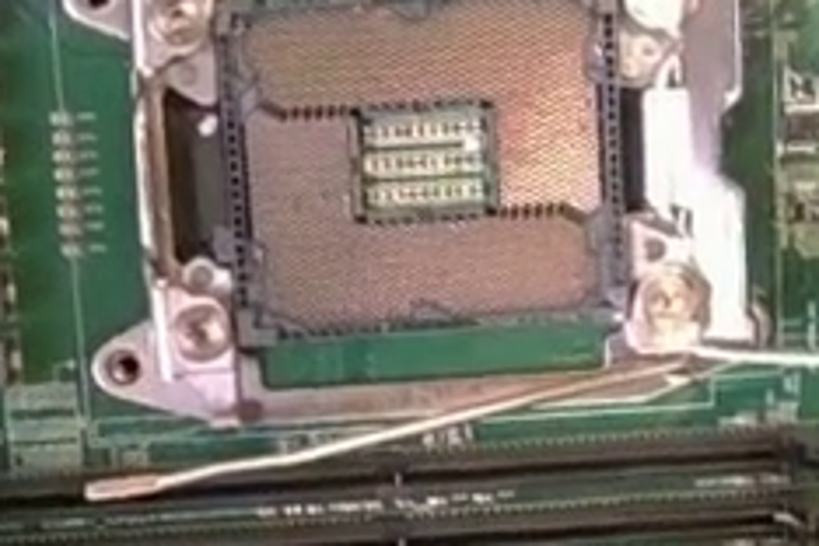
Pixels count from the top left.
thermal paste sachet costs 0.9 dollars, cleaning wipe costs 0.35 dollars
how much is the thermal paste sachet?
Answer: 0.9 dollars
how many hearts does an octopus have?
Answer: an octopus has three hearts.
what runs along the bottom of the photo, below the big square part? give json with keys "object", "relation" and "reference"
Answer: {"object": "long black slots", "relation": "below", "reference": "big square part"}
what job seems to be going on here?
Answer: fitting or removing a computer processor
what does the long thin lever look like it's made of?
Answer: metal
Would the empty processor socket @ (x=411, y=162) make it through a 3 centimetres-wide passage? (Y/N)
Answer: N.
